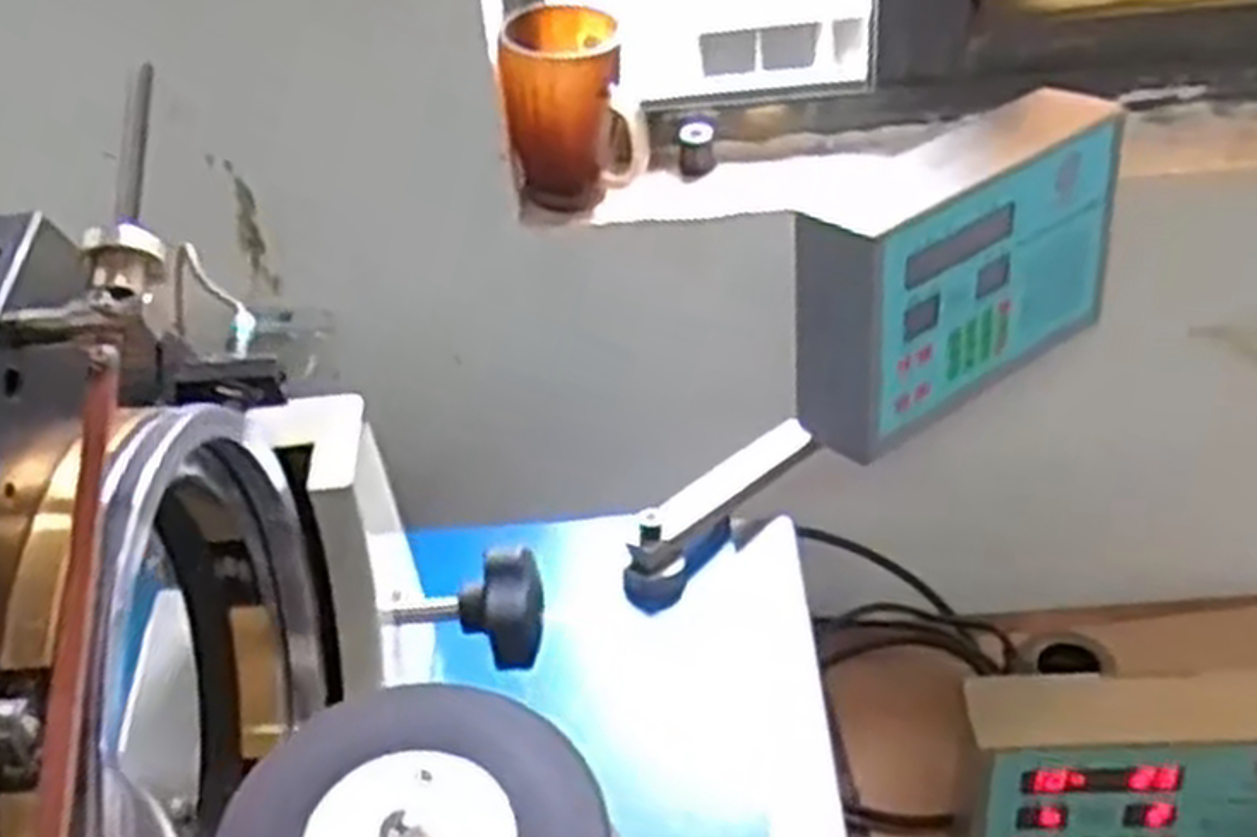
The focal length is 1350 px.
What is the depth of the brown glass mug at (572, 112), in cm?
89.7
